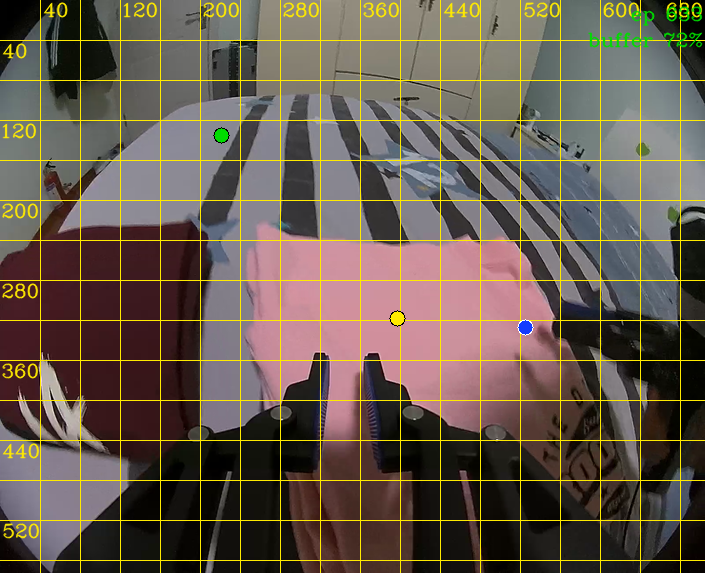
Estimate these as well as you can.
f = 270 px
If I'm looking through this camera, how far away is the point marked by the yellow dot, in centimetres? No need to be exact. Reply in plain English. 17 centimeters from the camera.
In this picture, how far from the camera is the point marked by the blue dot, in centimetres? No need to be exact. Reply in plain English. Looks like 18 centimeters.
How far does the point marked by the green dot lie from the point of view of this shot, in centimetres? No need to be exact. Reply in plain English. The camera is 41 centimeters from the point marked by the green dot.
